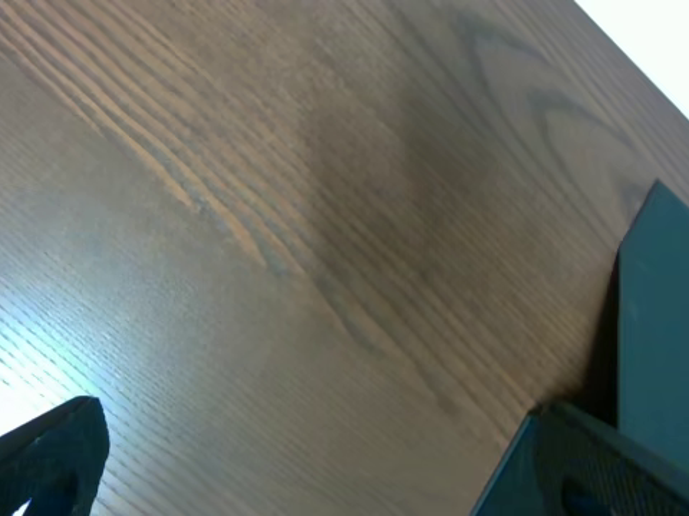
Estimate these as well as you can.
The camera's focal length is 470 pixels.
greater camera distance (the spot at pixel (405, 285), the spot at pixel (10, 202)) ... the spot at pixel (405, 285)
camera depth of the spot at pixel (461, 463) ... 35.3 centimeters
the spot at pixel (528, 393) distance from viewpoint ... 37.4 centimeters
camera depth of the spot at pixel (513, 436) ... 36.7 centimeters
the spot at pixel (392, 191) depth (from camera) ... 35.1 centimeters
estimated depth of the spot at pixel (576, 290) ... 39.4 centimeters
